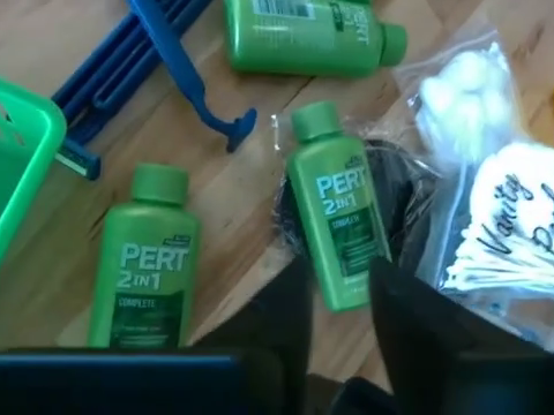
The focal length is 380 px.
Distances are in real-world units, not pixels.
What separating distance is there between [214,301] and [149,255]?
0.05 metres

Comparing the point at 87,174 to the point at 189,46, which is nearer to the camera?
the point at 87,174

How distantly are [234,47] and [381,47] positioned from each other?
8.1cm

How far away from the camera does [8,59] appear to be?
16.2cm

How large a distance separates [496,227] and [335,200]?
92 millimetres

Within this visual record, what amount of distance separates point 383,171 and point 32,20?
17.8 cm

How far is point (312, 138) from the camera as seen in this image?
0.17 meters

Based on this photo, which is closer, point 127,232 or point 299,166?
point 127,232

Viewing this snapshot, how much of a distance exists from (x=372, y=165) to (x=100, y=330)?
15.2 cm

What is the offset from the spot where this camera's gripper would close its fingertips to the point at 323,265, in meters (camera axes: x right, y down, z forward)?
(0.004, 0.008, 0.071)

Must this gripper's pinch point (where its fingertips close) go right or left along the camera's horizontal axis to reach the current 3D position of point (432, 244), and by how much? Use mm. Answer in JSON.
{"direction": "right", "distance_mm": 67}

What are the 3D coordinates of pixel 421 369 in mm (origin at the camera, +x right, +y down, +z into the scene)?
(26, 30, 66)

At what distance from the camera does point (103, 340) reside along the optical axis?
0.494 ft

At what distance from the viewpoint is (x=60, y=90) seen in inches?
6.31

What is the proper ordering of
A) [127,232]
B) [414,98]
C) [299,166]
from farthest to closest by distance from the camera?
[414,98] → [299,166] → [127,232]

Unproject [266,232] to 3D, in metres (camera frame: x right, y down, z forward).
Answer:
(-0.005, 0.013, 0.197)

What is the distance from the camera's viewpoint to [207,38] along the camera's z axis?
190mm

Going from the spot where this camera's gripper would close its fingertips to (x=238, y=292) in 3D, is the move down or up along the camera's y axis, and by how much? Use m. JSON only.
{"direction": "down", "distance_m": 0.023}

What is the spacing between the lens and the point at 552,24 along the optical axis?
28.4cm

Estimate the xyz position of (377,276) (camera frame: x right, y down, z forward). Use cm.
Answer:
(2.4, 1.7, 8.9)

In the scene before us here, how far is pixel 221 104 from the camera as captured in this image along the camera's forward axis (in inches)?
7.53

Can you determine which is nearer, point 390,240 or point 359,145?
point 359,145

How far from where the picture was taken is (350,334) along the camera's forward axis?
21.2 centimetres

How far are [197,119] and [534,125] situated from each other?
25.3 centimetres

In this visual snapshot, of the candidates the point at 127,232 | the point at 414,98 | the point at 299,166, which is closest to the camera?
the point at 127,232

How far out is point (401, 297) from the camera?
0.07 m

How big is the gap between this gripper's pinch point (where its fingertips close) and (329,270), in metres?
0.07
